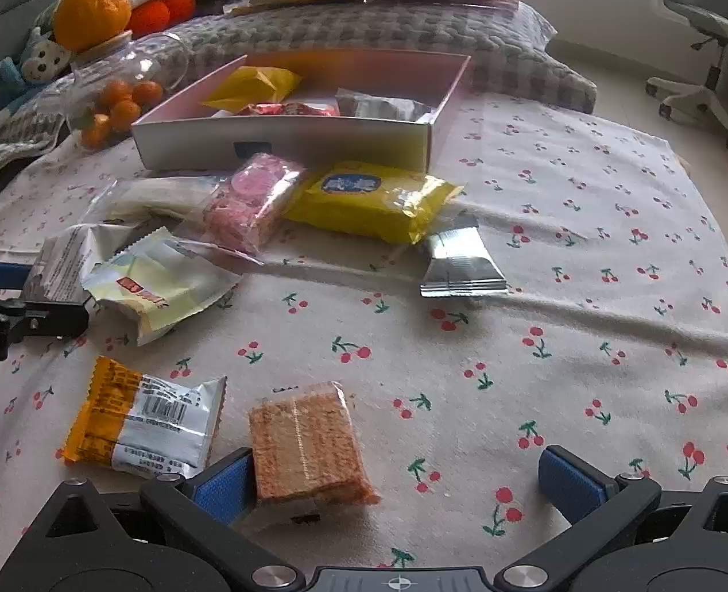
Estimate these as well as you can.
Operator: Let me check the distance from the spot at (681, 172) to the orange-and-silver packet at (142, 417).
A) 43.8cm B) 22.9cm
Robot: A
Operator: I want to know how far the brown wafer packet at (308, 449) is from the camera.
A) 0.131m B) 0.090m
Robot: A
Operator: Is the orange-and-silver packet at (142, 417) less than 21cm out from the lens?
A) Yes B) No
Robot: A
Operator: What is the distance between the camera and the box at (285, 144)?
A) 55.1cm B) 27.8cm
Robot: B
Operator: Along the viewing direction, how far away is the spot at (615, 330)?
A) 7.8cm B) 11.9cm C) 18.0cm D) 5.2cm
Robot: C
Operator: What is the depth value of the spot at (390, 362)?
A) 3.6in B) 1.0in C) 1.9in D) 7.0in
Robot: D
